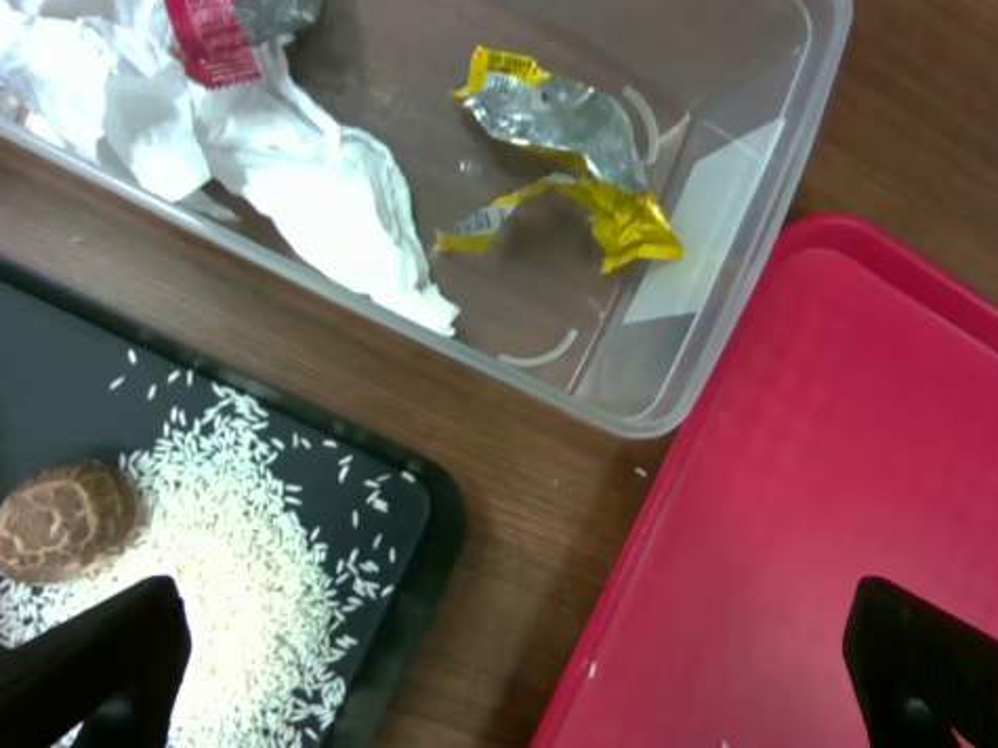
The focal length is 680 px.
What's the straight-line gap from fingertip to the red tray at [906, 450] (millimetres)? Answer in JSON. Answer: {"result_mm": 318}
